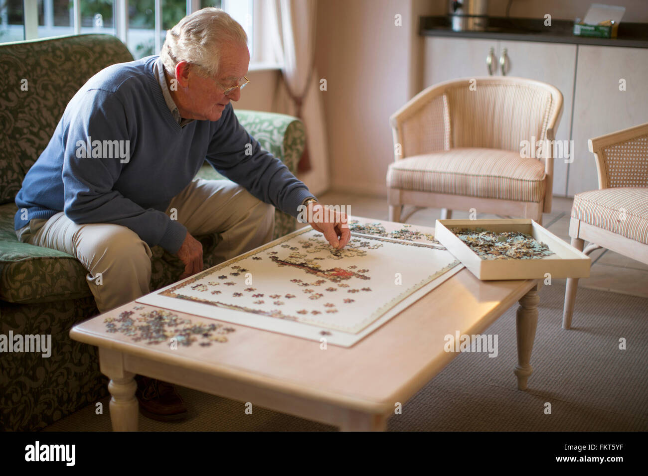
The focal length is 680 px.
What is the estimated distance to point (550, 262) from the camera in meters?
1.73

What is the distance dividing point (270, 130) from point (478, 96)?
114 centimetres

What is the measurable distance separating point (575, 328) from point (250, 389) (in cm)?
165

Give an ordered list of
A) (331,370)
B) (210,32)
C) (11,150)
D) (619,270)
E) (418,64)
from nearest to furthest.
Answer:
1. (331,370)
2. (210,32)
3. (11,150)
4. (619,270)
5. (418,64)

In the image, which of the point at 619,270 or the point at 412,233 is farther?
the point at 619,270

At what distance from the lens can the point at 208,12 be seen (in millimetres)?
1885

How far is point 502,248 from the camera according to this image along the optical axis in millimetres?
1921

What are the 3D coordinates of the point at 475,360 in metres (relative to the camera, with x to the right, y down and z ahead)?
(0.51, 0.42, 2.30)

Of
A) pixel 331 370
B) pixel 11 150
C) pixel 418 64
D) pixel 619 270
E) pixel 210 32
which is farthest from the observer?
pixel 418 64

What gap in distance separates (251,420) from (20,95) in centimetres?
134

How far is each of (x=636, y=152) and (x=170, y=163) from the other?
68.1 inches

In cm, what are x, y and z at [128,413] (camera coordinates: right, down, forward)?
(-42, 38, 147)

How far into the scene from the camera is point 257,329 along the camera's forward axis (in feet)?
4.69

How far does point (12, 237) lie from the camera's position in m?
2.03

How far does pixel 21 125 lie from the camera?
7.50ft

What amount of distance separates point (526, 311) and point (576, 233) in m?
0.61

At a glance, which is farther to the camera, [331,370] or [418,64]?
[418,64]

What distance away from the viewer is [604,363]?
7.45ft

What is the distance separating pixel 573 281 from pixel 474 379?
59 centimetres

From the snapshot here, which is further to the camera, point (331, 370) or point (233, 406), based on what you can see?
point (233, 406)

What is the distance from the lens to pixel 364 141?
4.43 meters

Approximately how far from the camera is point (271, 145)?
2725 mm

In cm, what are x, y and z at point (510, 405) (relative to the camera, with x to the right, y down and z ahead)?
(55, 50, 201)
